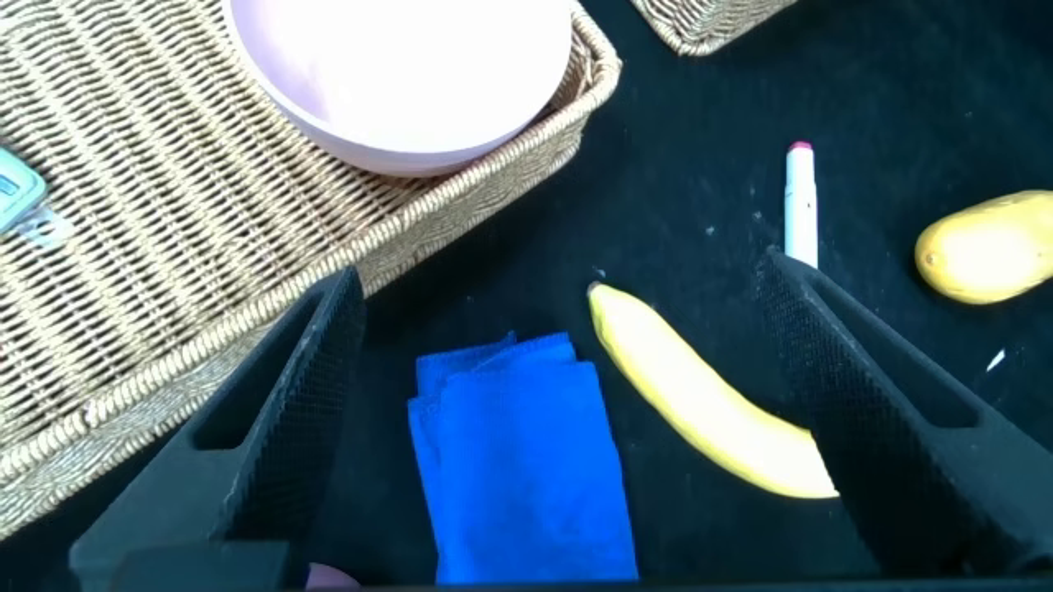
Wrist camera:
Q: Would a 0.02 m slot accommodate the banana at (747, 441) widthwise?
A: No.
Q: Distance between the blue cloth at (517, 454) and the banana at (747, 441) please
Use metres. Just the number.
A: 0.119
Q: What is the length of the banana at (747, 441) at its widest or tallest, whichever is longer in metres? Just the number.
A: 0.150
